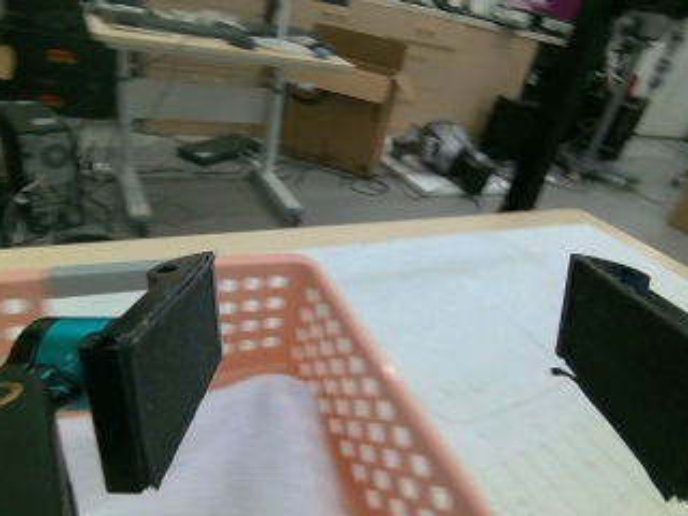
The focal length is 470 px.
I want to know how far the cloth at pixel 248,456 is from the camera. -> Maybe 0.24 m.
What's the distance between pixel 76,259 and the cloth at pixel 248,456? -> 0.25 m
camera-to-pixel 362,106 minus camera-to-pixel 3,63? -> About 0.61 m.
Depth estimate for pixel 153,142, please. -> The camera is 2.31 m from pixel 153,142.
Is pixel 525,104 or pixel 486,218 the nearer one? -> Pixel 486,218, by the look of it.
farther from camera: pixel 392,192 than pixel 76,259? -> Yes
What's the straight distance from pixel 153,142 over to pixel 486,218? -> They're about 2.06 m apart.
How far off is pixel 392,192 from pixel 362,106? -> Close to 0.45 m.
